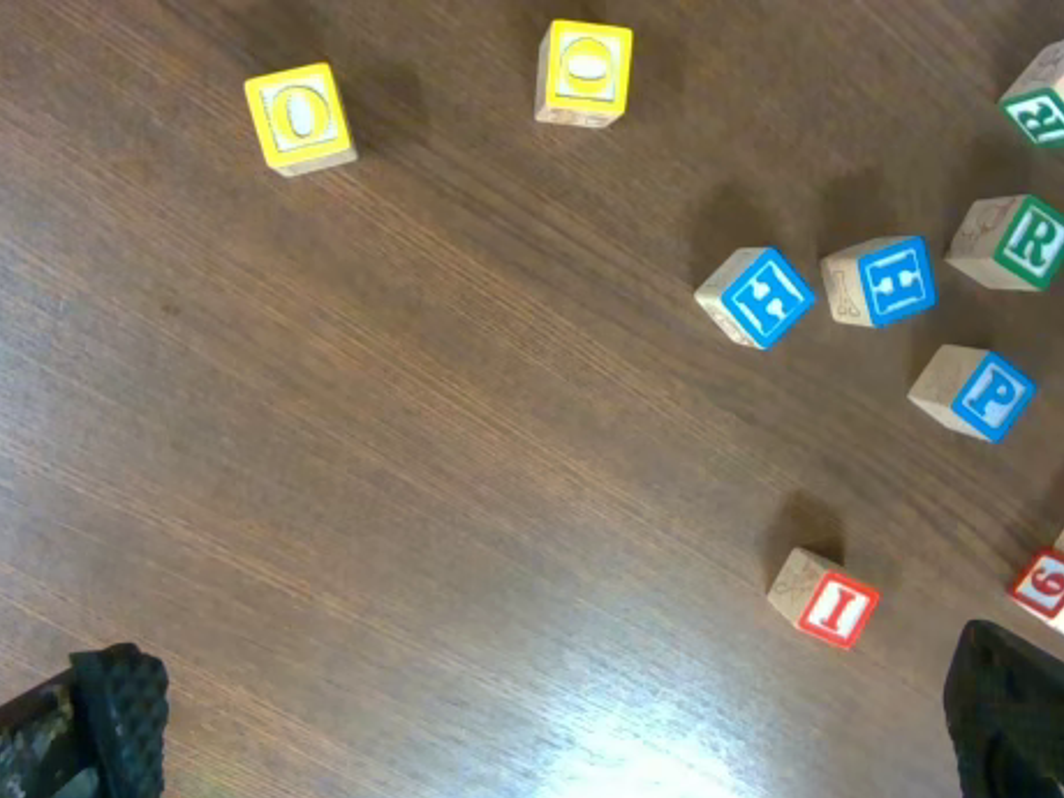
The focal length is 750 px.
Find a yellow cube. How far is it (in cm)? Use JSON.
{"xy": [297, 114], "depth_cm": 26.3}
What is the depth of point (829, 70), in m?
0.315
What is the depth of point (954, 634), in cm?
37.7
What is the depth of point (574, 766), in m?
0.363
